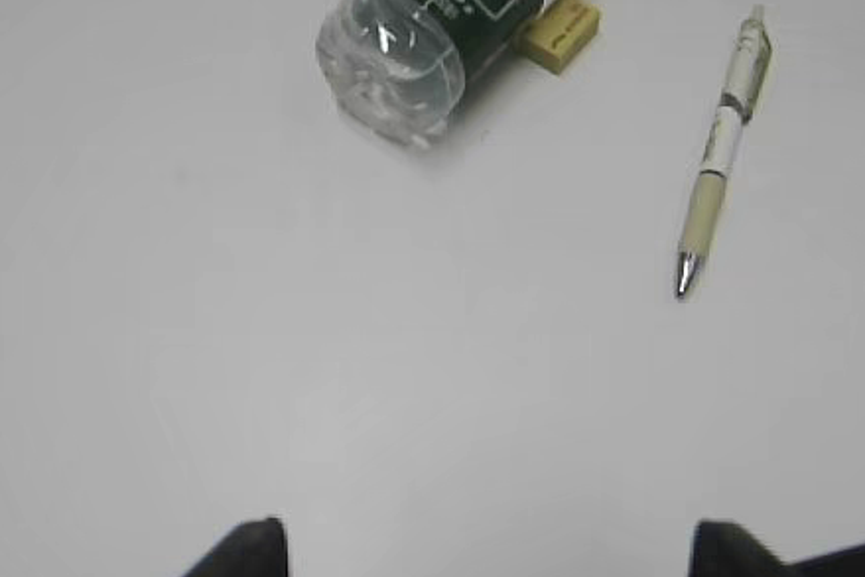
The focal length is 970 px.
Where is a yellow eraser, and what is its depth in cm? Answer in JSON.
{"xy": [568, 26], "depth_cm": 41.2}
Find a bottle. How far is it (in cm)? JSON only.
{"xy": [422, 26], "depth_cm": 36.0}
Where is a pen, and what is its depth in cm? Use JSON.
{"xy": [751, 56], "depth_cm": 40.6}
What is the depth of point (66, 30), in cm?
42.8
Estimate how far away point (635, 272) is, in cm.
37.2
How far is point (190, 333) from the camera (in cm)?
36.3
